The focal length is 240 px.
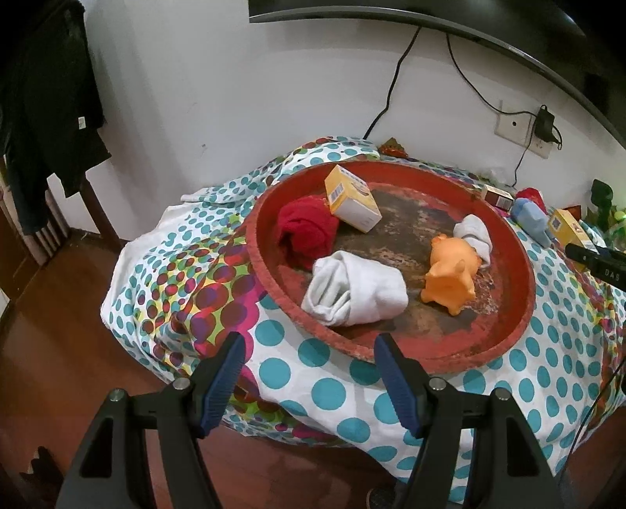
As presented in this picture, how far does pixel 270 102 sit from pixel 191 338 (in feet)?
1.70

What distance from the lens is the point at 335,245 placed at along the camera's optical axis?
0.841ft

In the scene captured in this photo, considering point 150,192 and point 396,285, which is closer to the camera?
point 396,285

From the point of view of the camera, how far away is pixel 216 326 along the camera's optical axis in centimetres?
19.0

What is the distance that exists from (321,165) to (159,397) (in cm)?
32.9

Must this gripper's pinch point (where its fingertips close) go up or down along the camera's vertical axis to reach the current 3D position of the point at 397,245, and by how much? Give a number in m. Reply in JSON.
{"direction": "up", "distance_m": 0.063}

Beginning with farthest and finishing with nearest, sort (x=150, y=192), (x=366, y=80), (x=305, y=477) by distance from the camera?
(x=150, y=192)
(x=305, y=477)
(x=366, y=80)

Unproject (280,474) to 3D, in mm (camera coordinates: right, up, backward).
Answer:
(-84, -597, -512)

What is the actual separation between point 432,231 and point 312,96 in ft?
1.27

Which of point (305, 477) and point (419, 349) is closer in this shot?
point (419, 349)

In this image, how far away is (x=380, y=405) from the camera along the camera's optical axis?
0.14m

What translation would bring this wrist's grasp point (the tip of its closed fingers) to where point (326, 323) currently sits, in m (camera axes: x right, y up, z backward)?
(0.012, -0.001, -0.025)

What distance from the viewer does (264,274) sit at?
0.18 metres

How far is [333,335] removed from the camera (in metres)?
0.14

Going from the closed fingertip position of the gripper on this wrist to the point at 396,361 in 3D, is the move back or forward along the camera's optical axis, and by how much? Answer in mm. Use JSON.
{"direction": "back", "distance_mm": 44}

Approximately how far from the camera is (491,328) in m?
0.18

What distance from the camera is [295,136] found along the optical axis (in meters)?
0.50

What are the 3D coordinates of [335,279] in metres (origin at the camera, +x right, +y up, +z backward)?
(0.018, -0.006, -0.160)

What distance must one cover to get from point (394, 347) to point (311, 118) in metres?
0.52

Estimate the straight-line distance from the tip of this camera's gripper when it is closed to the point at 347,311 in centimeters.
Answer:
3.9

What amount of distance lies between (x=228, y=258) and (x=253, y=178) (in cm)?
34.3

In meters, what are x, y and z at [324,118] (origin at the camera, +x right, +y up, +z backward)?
(0.035, 0.333, -0.452)

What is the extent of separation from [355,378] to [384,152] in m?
0.45

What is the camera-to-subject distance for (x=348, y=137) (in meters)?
0.45

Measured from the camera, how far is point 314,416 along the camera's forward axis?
0.15 meters

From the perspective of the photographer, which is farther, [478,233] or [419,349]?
[478,233]

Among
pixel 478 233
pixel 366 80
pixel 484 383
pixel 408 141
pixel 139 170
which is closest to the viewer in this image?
pixel 484 383
